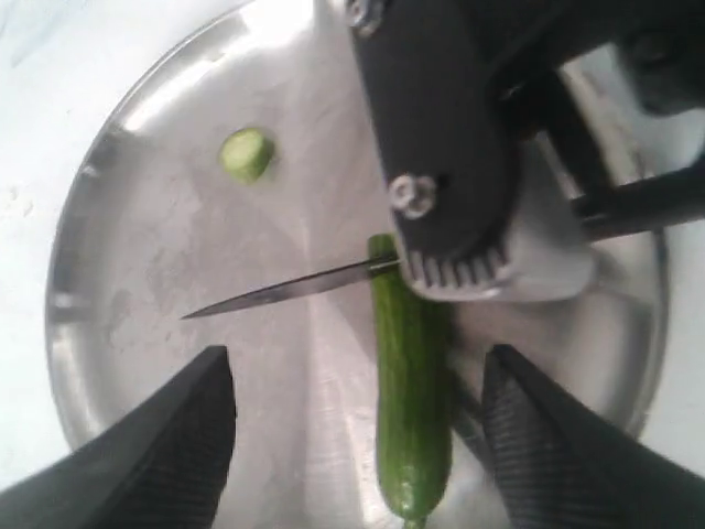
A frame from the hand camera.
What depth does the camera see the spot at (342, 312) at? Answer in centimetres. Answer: The spot at (342, 312) appears at a camera distance of 21.8 cm.
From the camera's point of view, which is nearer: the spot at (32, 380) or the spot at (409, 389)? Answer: Weighing the spot at (32, 380) against the spot at (409, 389) for camera distance, the nearer is the spot at (409, 389).
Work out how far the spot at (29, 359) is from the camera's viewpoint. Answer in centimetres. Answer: Seen from the camera, the spot at (29, 359) lies at a depth of 27.4 cm.
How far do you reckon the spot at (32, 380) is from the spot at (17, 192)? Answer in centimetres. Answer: A string stretched from the spot at (32, 380) to the spot at (17, 192) would measure 11.0 cm.
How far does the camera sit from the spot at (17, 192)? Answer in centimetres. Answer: The scene depth at the spot at (17, 192) is 31.1 cm.
